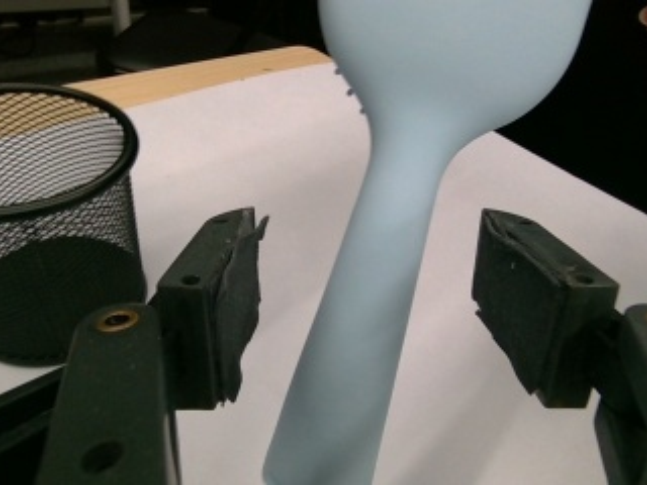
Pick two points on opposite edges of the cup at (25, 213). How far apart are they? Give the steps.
Real size ≈ 12.8 cm
Endpoints: (18, 82), (34, 365)
Size in the image = √((34 − 18)² + (365 − 82)²) = 283 px
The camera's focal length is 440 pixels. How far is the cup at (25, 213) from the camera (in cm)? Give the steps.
Depth = focal length × real size ÷ size in the image = 440 × 12.8 ÷ 283 = 19.9 cm
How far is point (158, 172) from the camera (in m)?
0.321
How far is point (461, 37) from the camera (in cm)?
10.5
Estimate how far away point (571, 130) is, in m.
0.555
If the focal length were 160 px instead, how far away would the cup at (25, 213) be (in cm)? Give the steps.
Depth = focal length × real size ÷ size in the image = 160 × 12.8 ÷ 283 = 7.2 cm
